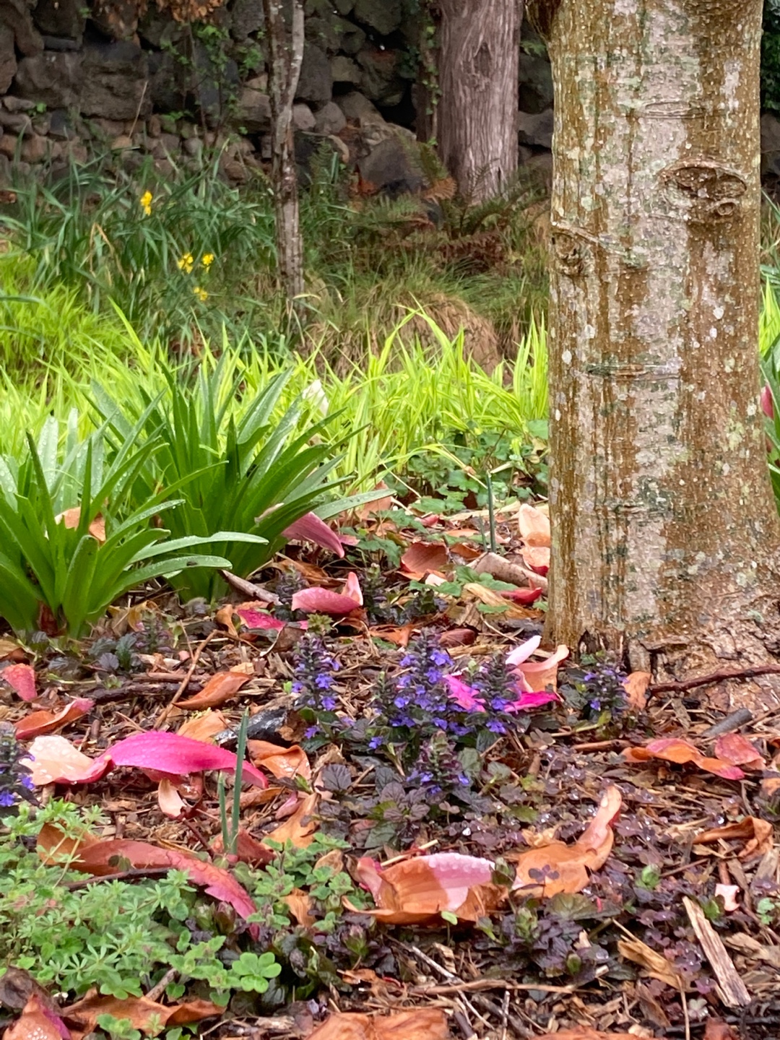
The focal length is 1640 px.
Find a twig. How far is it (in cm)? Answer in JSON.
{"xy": [486, 985], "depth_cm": 95.7}
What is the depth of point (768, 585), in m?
1.24
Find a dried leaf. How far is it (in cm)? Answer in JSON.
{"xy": [141, 859], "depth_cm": 102.8}
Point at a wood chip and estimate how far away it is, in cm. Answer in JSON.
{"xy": [718, 958], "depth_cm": 96.3}
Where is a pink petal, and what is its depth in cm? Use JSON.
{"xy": [178, 756], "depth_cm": 113.6}
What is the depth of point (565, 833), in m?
1.07
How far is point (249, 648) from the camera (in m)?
1.39
